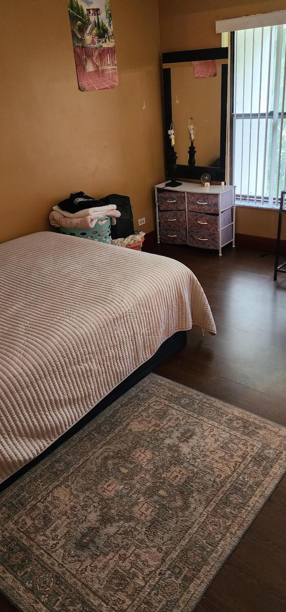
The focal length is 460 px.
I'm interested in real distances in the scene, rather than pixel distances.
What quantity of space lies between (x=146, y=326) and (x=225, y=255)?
6.89 ft

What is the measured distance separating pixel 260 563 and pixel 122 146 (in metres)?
3.58

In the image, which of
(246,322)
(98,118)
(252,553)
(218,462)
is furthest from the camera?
(98,118)

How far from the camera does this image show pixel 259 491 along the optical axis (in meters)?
1.89

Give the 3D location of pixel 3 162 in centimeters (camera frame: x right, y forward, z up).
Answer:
(-99, 326, 102)

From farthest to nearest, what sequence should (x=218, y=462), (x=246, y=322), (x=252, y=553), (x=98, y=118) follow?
(x=98, y=118) → (x=246, y=322) → (x=218, y=462) → (x=252, y=553)

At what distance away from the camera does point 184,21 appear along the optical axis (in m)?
4.12

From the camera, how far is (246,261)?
416 centimetres

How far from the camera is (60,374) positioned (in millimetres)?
1999

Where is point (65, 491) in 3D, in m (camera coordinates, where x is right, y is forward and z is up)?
(-0.33, 1.97, -0.80)

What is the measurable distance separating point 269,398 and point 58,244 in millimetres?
1743

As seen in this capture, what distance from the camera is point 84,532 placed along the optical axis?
70.1 inches

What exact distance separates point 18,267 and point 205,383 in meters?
1.34

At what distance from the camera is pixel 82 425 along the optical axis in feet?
7.57

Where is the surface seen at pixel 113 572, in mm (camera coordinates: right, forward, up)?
(-104, 1624, -951)

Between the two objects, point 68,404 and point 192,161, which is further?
point 192,161

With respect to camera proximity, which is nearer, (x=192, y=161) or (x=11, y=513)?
(x=11, y=513)

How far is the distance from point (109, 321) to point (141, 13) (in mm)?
3245

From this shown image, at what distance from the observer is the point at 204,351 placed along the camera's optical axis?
2.88 meters

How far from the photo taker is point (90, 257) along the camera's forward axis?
115 inches

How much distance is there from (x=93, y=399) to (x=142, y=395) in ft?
1.33

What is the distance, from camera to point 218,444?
214 cm

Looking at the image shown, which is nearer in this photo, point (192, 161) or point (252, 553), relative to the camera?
point (252, 553)
